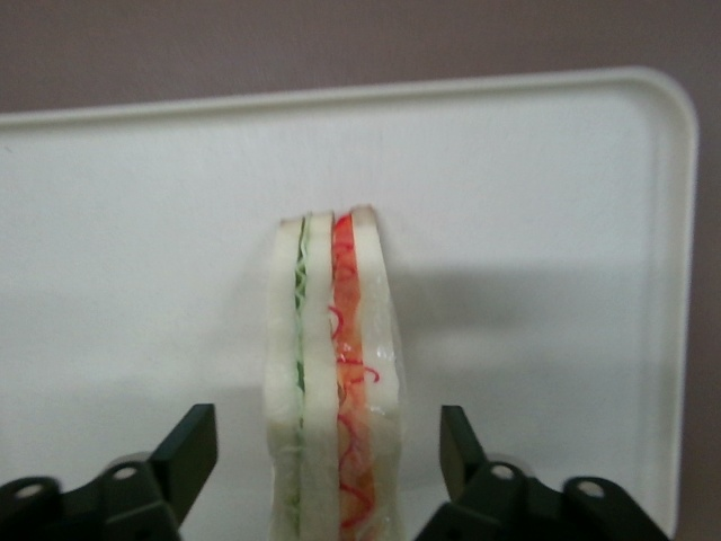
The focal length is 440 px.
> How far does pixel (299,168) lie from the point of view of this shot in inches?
8.2 in
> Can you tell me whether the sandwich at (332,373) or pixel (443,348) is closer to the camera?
The sandwich at (332,373)
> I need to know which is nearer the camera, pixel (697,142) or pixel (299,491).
Pixel (299,491)
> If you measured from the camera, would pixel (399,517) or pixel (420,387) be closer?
Pixel (399,517)
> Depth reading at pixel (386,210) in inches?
8.3 in
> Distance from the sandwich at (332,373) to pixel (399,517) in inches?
2.3 in
